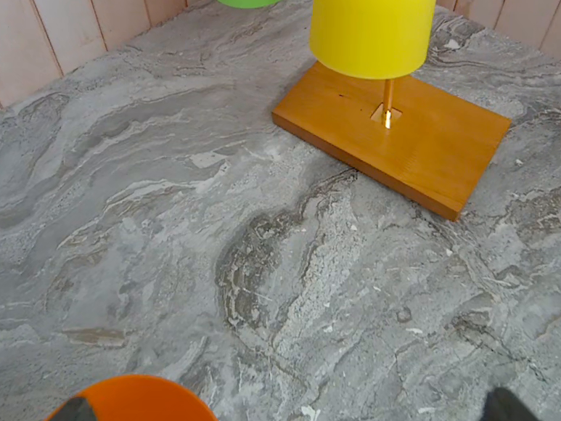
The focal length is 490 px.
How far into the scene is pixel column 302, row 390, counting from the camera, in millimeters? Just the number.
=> 378
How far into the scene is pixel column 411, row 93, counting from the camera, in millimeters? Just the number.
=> 534
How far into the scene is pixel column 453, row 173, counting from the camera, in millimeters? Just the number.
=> 472
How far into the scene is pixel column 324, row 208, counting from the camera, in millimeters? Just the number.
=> 467
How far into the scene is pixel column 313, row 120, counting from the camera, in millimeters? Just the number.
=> 509
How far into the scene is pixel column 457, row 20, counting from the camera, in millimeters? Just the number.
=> 650
